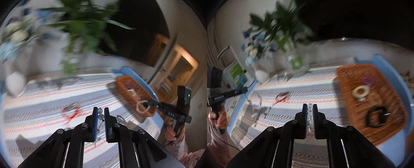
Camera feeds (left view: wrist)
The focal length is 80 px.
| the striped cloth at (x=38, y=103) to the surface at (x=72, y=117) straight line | 14.7 cm. |
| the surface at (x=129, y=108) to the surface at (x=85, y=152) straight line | 29.8 cm. |
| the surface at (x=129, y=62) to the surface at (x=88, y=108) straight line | 60.2 cm. |
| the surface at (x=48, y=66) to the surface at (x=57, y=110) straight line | 24.0 cm. |
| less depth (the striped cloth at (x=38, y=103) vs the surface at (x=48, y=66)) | The striped cloth at (x=38, y=103). |
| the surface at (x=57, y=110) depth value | 24.9 cm. |
